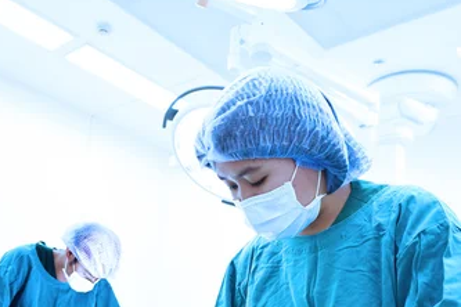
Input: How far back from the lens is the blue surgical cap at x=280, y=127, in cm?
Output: 131
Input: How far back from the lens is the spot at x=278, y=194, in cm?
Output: 135
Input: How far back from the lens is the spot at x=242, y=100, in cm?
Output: 132
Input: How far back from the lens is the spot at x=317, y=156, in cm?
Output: 134
